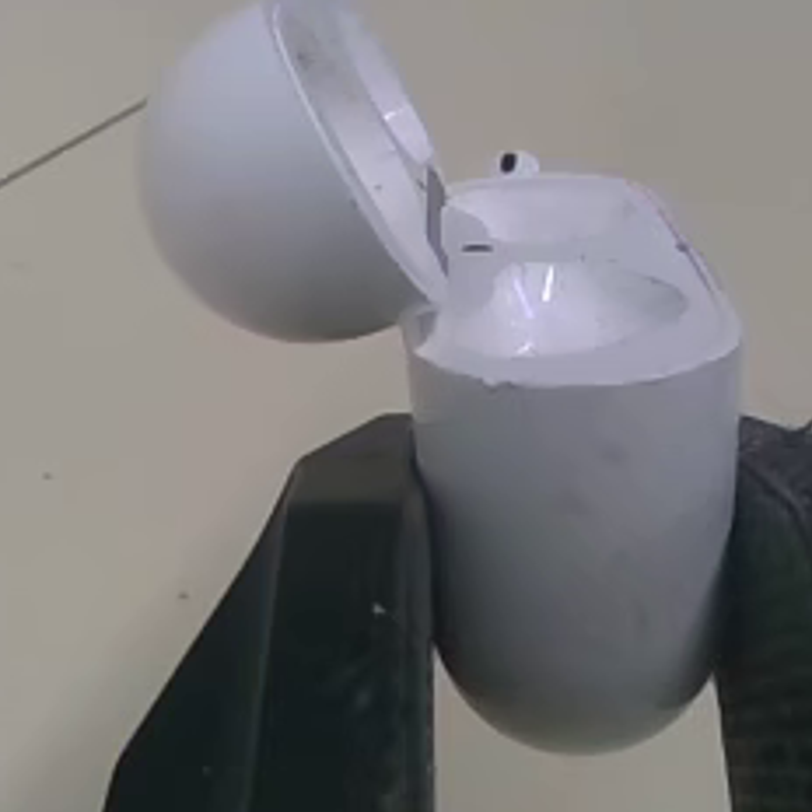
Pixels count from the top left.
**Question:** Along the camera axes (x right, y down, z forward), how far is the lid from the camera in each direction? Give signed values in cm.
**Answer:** (-1.2, -1.1, 8.0)

